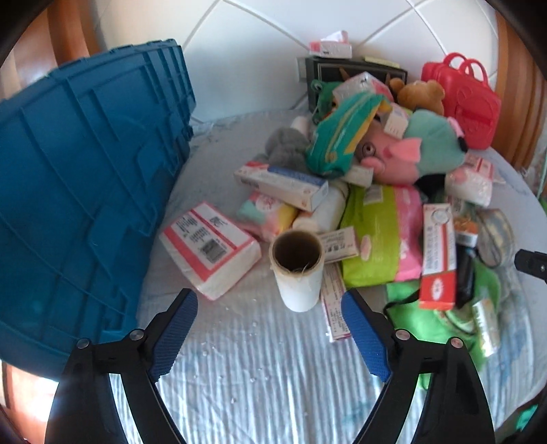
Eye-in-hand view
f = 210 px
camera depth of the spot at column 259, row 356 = 20.0 centimeters
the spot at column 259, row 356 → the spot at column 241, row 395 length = 5.1 centimeters
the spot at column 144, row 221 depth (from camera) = 22.2 centimeters
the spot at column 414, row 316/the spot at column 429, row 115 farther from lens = The spot at column 429, row 115
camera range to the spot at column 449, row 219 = 19.0 centimeters
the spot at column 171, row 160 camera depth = 29.2 centimeters
